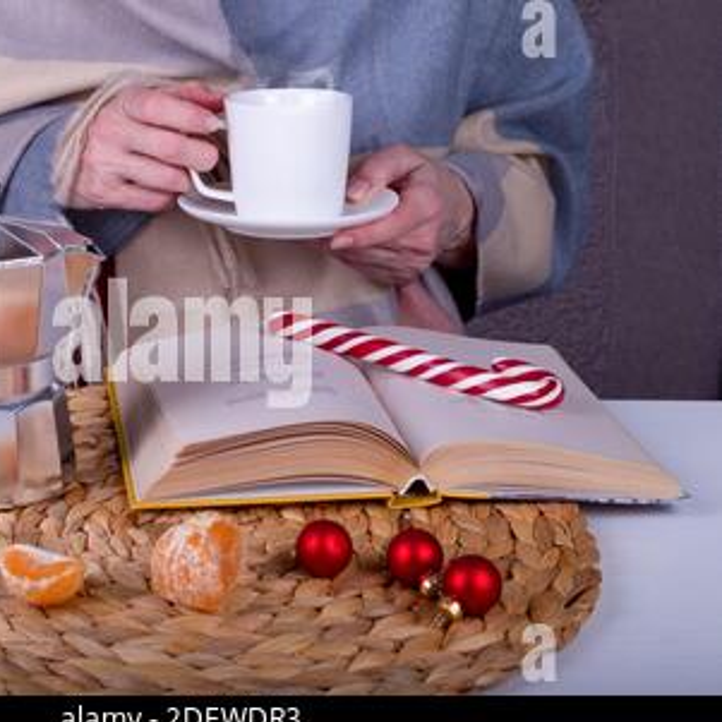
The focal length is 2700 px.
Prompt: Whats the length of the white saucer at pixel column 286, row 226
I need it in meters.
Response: That's around 0.133 meters.

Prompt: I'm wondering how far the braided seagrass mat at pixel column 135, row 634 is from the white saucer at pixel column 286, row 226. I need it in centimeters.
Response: Roughly 37.4 centimeters.

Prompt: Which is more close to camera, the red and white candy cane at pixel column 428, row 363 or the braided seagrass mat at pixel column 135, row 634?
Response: The braided seagrass mat, I think.

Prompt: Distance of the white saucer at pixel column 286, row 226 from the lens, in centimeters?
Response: That's 162.8 centimeters.

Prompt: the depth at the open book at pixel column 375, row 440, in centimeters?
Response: 149.7 centimeters.

